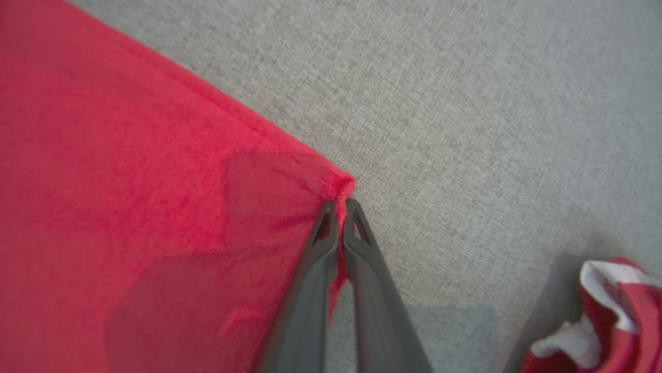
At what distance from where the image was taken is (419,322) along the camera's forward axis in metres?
0.104

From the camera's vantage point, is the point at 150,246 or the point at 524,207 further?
the point at 524,207

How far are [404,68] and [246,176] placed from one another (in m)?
0.072

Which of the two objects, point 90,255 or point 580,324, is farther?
point 580,324

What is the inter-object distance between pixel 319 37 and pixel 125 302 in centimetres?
10.8

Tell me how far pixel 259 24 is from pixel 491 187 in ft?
0.362

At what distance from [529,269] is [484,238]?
1.20 inches

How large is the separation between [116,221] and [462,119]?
0.129m

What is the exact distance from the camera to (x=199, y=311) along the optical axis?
0.271 ft

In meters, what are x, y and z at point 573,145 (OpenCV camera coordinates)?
(0.118, -0.020, 0.120)

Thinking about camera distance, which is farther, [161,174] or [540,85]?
[540,85]

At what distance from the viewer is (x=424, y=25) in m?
0.100

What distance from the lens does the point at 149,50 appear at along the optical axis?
76 millimetres

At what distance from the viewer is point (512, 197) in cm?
11.1

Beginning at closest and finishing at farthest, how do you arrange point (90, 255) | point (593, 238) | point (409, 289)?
point (90, 255) → point (409, 289) → point (593, 238)

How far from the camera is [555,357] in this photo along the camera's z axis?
101mm

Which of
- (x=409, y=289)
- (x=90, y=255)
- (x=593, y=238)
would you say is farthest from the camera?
(x=593, y=238)

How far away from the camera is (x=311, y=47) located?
0.089 meters

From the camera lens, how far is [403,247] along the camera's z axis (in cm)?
10.0

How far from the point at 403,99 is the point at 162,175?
88mm

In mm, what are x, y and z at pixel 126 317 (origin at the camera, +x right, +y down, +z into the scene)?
(-64, 42, 78)

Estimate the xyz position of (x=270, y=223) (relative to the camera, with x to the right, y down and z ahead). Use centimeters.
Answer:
(-2.0, 1.3, 8.6)

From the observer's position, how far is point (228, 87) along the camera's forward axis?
0.084 m
